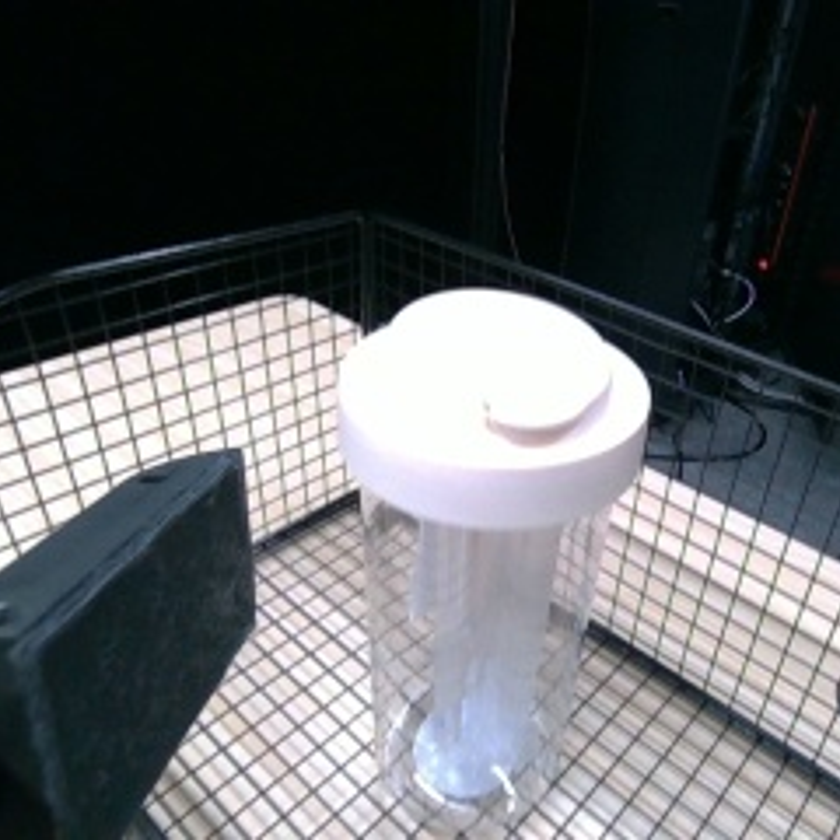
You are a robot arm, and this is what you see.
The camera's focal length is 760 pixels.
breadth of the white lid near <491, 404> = 7.9 centimeters
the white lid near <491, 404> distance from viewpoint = 17.8 centimeters
